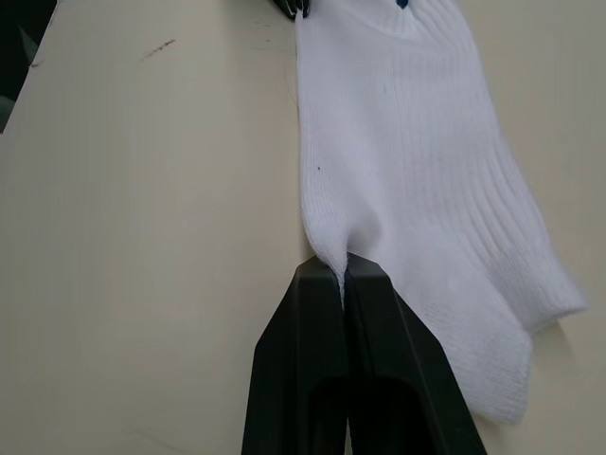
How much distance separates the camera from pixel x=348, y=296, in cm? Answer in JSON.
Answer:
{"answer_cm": 7.2}
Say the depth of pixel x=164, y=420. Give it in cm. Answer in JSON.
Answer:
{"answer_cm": 8.9}
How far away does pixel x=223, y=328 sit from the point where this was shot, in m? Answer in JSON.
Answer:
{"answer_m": 0.099}
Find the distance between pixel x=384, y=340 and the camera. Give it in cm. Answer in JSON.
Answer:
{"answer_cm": 6.2}
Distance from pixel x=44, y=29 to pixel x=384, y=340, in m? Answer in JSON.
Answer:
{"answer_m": 0.158}
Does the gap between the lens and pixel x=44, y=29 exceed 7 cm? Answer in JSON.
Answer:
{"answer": true}
